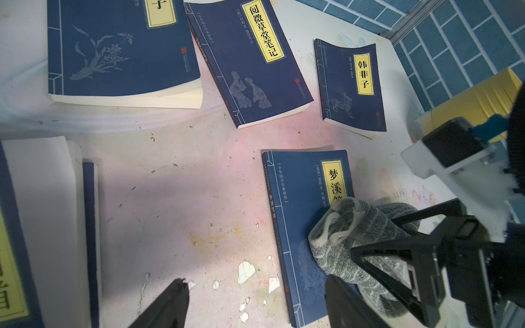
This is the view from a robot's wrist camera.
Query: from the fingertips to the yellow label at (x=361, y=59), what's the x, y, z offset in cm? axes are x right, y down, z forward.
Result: (21.3, -27.0, 27.6)
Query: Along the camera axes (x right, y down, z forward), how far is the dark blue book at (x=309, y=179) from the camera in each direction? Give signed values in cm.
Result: (7.0, 0.5, 24.5)
